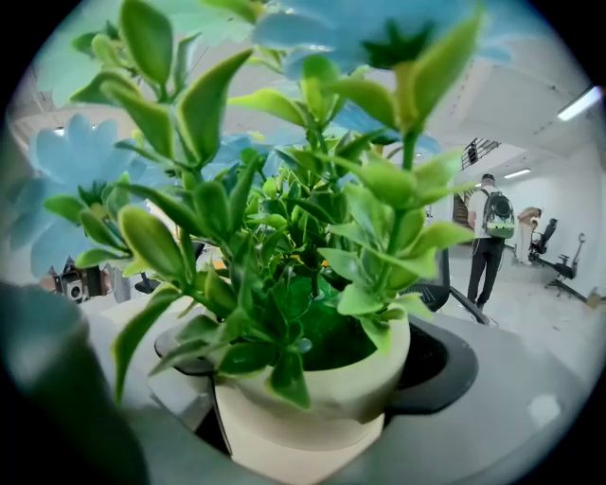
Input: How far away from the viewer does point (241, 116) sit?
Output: ~6.5 ft.
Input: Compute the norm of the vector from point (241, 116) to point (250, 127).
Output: ~1.4 ft.
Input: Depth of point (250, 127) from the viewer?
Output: ~7.9 ft.
